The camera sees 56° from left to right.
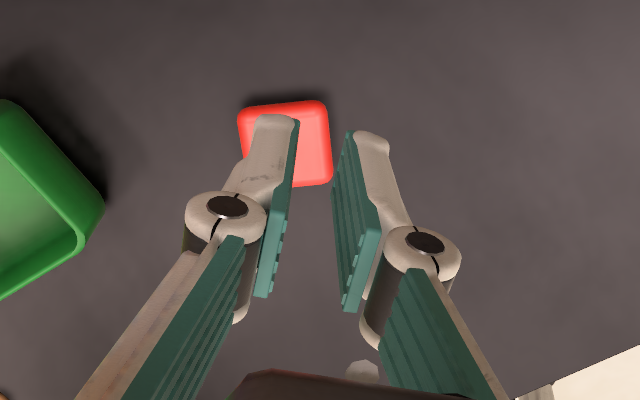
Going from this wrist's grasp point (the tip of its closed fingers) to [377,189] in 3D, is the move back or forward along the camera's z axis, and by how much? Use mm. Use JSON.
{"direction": "back", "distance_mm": 24}

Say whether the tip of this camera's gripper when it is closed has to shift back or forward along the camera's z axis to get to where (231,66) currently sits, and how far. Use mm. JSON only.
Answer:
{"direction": "forward", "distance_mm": 87}

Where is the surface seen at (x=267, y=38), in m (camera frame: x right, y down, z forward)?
(-0.022, -0.068, 0.254)

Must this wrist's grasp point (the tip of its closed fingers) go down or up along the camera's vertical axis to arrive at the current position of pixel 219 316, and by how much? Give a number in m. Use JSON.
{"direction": "down", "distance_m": 0.026}

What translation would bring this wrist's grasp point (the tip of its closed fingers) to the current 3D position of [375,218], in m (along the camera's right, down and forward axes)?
(0.014, 0.009, -0.035)

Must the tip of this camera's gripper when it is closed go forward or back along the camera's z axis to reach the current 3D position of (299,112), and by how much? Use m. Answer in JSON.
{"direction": "forward", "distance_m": 0.085}

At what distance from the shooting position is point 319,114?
0.848ft

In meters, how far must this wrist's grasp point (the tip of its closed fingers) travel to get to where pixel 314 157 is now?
0.095

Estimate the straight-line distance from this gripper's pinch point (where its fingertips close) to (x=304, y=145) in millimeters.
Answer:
94

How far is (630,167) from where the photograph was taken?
285 mm

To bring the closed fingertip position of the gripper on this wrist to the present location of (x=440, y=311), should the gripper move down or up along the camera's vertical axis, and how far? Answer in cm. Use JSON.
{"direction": "down", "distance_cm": 2.5}

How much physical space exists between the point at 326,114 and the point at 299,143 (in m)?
0.017

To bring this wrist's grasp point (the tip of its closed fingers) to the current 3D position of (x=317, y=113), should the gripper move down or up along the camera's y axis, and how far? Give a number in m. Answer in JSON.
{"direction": "up", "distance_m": 0.033}

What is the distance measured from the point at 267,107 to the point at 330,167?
0.129 feet

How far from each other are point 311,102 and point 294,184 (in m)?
0.039

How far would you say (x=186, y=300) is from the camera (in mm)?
99

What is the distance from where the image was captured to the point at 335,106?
26.9 cm

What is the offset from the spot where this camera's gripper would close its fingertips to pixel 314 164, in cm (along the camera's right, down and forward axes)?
(-0.1, -1.1, 9.6)

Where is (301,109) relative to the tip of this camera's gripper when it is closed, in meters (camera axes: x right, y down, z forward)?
(-0.007, -0.034, 0.085)

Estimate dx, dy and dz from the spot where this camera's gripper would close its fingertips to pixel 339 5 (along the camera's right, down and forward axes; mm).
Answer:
(9, -76, 76)
